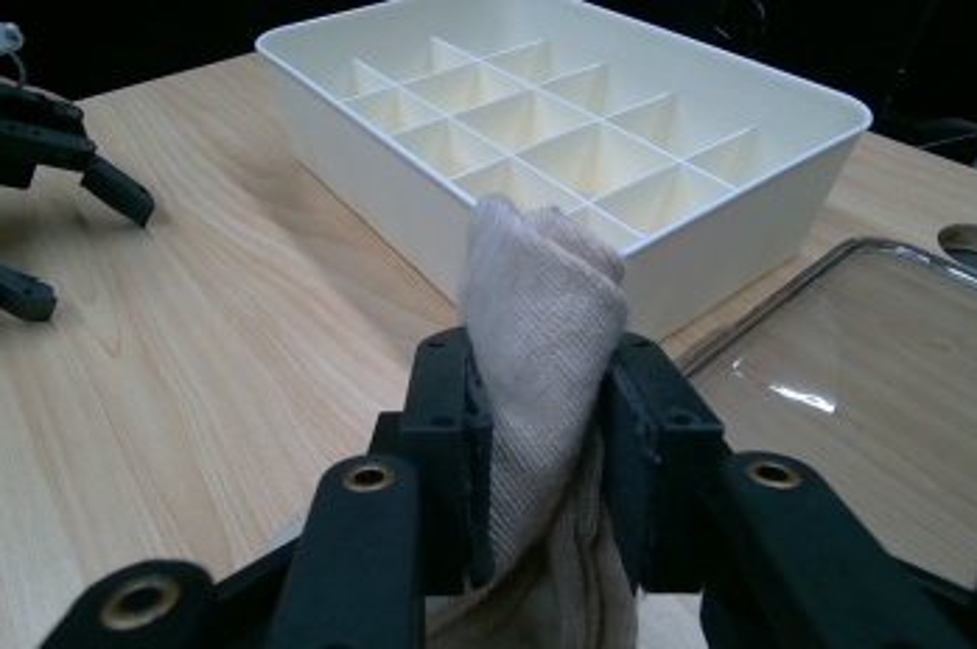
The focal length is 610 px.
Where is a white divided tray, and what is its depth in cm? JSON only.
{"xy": [541, 102], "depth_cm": 36.8}
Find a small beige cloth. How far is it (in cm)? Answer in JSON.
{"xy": [558, 300], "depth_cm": 8.9}
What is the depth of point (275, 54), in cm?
37.5
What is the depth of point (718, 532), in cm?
6.9
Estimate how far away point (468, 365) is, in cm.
9.2
